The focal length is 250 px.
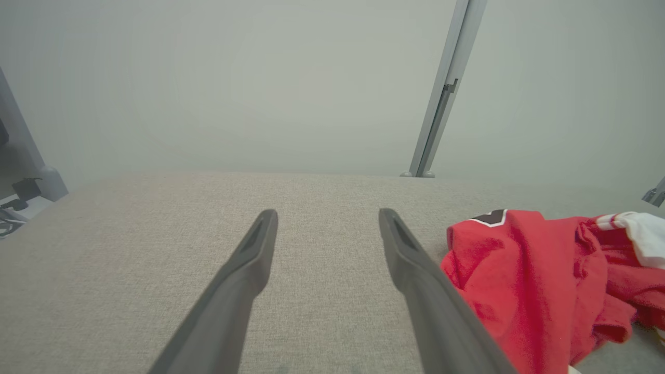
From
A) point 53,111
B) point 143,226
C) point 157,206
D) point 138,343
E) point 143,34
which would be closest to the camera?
point 138,343

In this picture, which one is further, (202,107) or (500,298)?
(202,107)

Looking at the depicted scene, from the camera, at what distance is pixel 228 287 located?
6.8 cm

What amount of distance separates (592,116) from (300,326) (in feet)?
3.365

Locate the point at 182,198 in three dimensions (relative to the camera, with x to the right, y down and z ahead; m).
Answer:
(-0.194, 0.000, 0.325)

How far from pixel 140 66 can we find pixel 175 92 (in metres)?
0.081

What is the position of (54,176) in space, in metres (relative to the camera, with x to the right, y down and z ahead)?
(-0.716, -0.058, 0.619)

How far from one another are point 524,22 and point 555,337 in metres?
0.726

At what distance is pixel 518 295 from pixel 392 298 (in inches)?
3.83

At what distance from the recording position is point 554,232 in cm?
23.6

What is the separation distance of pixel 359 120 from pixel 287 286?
532 millimetres

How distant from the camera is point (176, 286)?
210mm

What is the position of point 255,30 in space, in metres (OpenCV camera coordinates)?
(-0.160, -0.351, 0.523)

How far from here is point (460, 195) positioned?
1.307ft

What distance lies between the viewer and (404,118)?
0.672m

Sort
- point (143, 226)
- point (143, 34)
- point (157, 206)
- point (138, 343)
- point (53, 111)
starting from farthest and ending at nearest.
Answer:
point (53, 111)
point (143, 34)
point (157, 206)
point (143, 226)
point (138, 343)

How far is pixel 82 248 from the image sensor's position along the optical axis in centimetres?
24.1

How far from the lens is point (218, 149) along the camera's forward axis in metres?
0.649

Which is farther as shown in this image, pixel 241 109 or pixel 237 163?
pixel 237 163

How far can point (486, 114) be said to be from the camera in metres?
0.697

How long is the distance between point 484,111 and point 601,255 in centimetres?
58.3

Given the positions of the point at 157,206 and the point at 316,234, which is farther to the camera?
the point at 157,206

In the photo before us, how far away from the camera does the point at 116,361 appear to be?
0.523 feet
